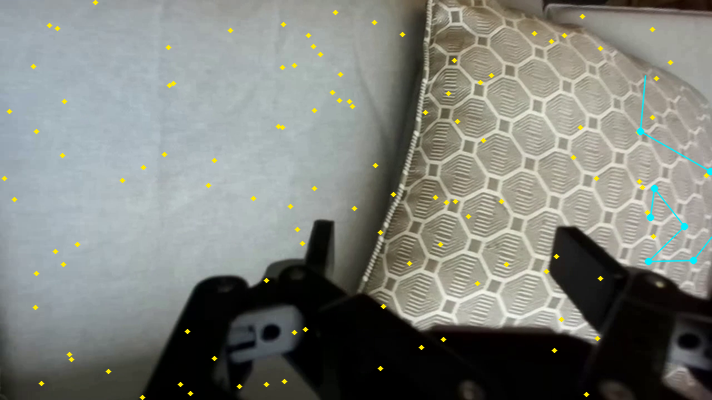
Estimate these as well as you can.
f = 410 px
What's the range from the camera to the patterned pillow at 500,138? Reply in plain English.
The depth of the patterned pillow at 500,138 is 17.2 inches.

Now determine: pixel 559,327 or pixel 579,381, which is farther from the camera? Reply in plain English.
For pixel 559,327 versus pixel 579,381, the deeper object is pixel 559,327.

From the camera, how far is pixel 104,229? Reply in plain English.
Pixel 104,229 sits 17.8 inches from the camera.

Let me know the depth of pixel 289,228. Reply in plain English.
Along the camera's viewing axis, pixel 289,228 is 19.5 inches out.

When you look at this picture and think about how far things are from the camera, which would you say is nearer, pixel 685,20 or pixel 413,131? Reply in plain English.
Comparing how far pixel 685,20 and pixel 413,131 are from the camera, the nearer is pixel 413,131.

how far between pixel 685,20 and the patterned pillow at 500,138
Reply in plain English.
The estimated distance from the patterned pillow at 500,138 to pixel 685,20 is 21.2 inches.

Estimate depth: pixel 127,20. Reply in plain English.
From the lens, pixel 127,20 is about 18.9 inches away.

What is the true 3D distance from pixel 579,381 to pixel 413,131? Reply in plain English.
The distance separating pixel 579,381 and pixel 413,131 is roughly 16.8 inches.

